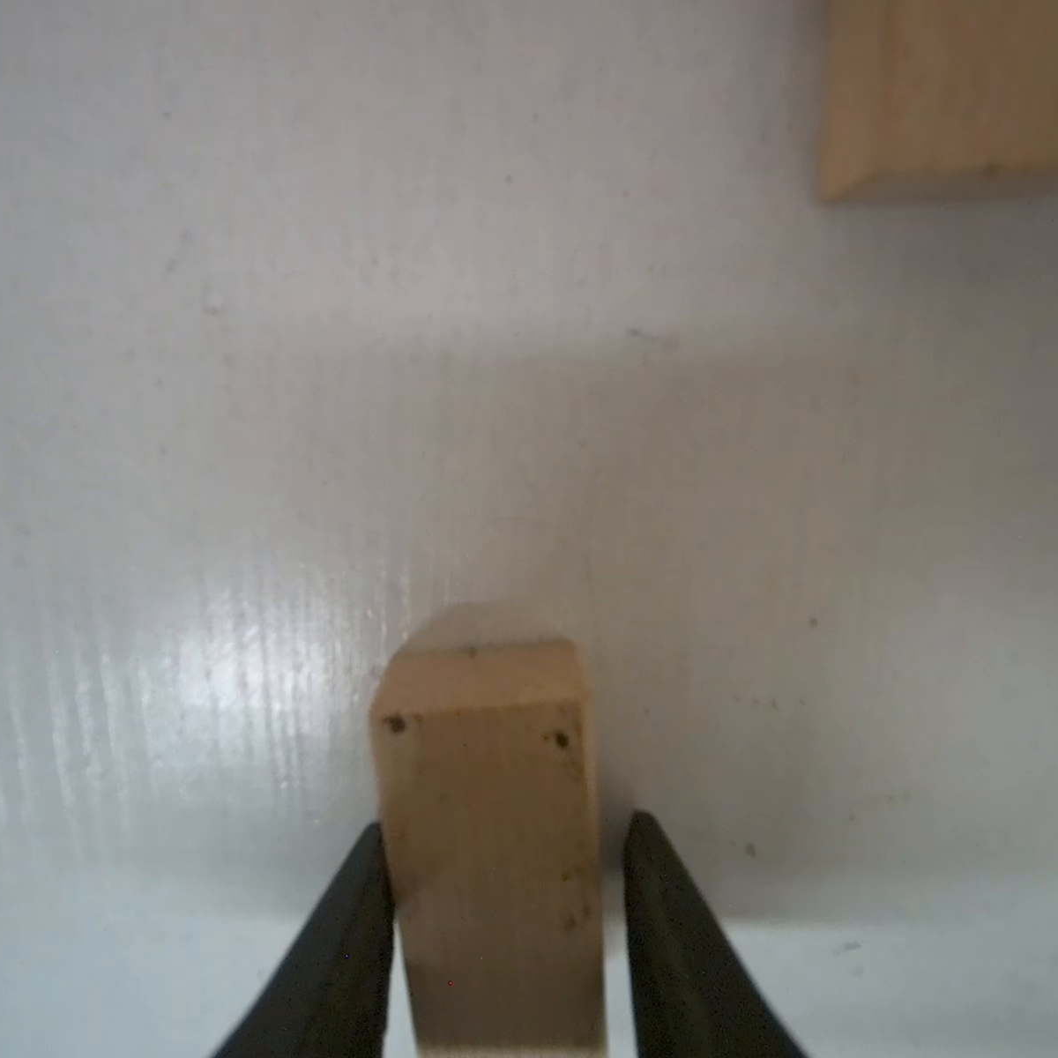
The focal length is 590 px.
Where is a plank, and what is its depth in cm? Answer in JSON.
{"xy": [479, 714], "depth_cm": 7.5}
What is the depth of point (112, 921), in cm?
9.9
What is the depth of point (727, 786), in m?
0.10
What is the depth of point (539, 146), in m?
0.07
